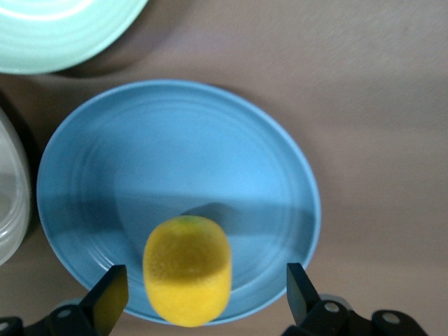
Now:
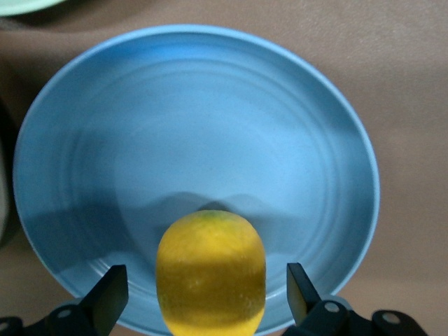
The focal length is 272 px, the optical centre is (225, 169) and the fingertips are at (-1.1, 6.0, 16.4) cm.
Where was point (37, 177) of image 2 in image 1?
[54, 187]
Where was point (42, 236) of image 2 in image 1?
[57, 234]
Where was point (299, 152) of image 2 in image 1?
[260, 170]
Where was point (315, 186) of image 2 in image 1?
[274, 197]
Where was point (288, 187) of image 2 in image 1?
[253, 198]
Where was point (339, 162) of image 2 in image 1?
[291, 178]
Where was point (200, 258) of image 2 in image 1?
[177, 256]
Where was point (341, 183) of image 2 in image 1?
[294, 195]
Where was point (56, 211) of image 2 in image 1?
[68, 213]
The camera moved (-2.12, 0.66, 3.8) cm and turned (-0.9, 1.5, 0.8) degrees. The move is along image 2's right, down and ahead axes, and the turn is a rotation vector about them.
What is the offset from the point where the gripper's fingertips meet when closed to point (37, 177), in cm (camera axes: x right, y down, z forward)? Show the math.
Match in image 1: (54, 187)
Lens distortion: small
Without the rotation = (54, 187) rotated by (0.9, -1.5, -0.8) degrees = (44, 185)
Shift in y = 185 - 177 = 8 px, too small to triangulate
Depth by eye: about 14.4 cm
Right of the camera = (x - centre x) * depth / focal length = (37 - 225) * 14.4 / 272 = -10.0 cm
Down from the camera = (y - centre y) * depth / focal length = (177 - 169) * 14.4 / 272 = 0.4 cm
From the fingertips = (right, down, depth) - fingertips = (-10.0, 0.4, 14.4) - (-1.1, 6.0, 16.4) = (-8.9, -5.6, -2.0) cm
Would closing now pinch that exact spot? no
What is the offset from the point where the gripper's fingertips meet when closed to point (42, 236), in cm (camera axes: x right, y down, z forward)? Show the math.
Match in image 1: (57, 234)
Lens distortion: small
Without the rotation = (57, 234) rotated by (0.9, -1.5, -0.8) degrees = (49, 233)
Shift in x = 49 - 42 = 7 px, too small to triangulate
Depth by eye: about 15.8 cm
Right of the camera: about -10.8 cm
Down from the camera: about 4.0 cm
From the fingertips = (right, down, depth) - fingertips = (-10.8, 4.0, 15.8) - (-1.1, 6.0, 16.4) = (-9.7, -2.0, -0.6) cm
Would closing now pinch that exact spot? no
